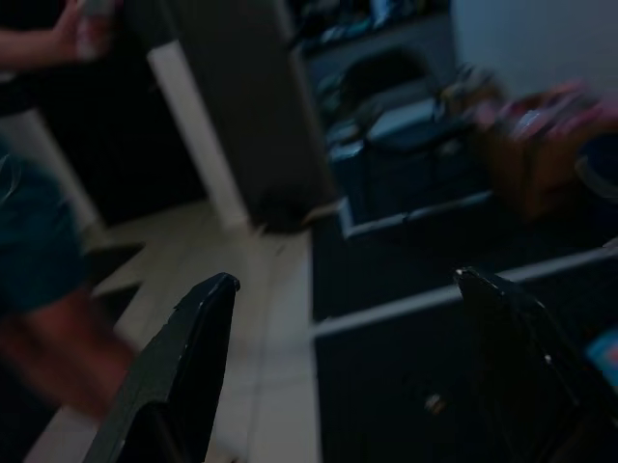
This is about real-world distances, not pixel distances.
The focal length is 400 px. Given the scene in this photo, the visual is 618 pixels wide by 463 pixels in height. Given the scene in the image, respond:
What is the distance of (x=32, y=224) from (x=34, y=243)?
0.035m

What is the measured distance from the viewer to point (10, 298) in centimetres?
71.0

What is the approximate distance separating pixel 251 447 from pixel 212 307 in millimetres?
999

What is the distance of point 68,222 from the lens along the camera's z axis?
0.750 metres

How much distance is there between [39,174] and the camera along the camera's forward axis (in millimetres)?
726

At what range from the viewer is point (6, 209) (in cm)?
66.2

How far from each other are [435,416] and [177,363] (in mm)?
940

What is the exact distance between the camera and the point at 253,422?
999mm

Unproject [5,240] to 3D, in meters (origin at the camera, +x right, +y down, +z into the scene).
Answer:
(-0.531, 0.020, 0.667)

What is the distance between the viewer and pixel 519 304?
0.272 feet

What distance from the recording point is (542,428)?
73mm

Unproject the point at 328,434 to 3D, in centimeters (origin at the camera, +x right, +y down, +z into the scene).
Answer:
(3.4, 48.0, 90.9)

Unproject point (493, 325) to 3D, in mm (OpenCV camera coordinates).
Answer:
(41, 22, 90)

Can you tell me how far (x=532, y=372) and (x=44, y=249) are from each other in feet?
2.702

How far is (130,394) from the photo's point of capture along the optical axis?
68mm

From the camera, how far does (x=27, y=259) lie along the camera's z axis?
27.25 inches

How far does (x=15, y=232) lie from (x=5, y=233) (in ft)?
0.048

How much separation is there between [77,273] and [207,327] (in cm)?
81.0
